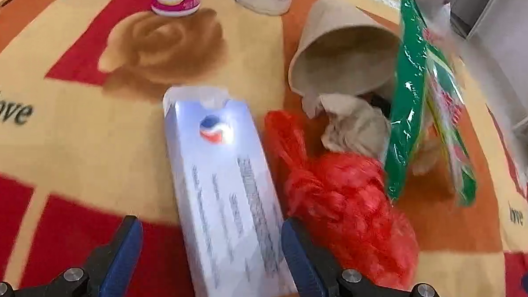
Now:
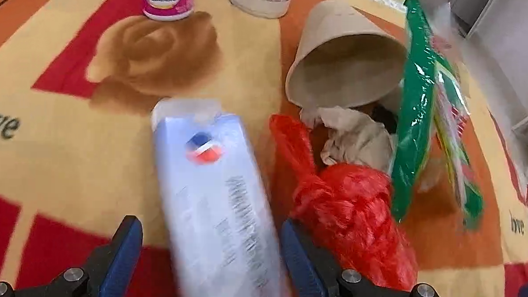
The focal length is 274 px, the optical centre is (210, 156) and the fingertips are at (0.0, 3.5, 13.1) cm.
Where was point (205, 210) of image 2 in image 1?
[214, 187]
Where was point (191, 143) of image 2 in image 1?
[200, 125]
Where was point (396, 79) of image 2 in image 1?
[391, 68]
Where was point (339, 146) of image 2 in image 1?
[339, 130]
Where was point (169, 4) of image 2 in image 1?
[177, 0]
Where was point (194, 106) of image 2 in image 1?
[203, 93]
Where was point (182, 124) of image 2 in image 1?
[191, 109]
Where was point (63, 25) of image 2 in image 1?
[73, 20]
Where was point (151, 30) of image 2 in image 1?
[159, 25]
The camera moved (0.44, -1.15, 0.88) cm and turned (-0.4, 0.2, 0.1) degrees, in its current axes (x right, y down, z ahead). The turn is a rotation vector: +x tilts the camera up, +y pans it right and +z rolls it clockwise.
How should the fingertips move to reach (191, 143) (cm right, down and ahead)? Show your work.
In image 1: (200, 125)
Lens distortion: small
Corrected for the turn = (200, 125) rotated by (0.4, -0.2, -0.1) degrees = (199, 123)
Parallax in y = 123 - 143 = -20 px
Pixels from centre = 123 - 156 = -33 px
Depth = (focal length * move down - pixels from centre * move ahead) / parallax = (274 * (-1.15) - (-33) * 0.88) / (-20) = (-315.1 - (-29.04)) / (-20) = -286.06 / (-20) = 14.3 cm
Right of the camera = (x - centre x) * depth / focal length = (191 - 210) * 14.3 / 274 = -1.0 cm
Down from the camera = (y - centre y) * depth / focal length = (143 - 156) * 14.3 / 274 = -0.7 cm
From the fingertips = (right, down, depth) - fingertips = (-1.0, -0.7, 14.3) - (0.0, 3.5, 13.1) = (-1.0, -4.2, 1.2) cm
Between the fingers? no
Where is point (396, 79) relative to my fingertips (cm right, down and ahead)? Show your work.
In image 1: (391, 68)
Lens distortion: too large to triangulate
Depth by eye ≈ 15.6 cm
Right of the camera ≈ 13.2 cm
Down from the camera ≈ -5.5 cm
From the fingertips = (right, down, depth) - fingertips = (13.2, -5.5, 15.6) - (0.0, 3.5, 13.1) = (13.2, -9.0, 2.5) cm
Between the fingers? no
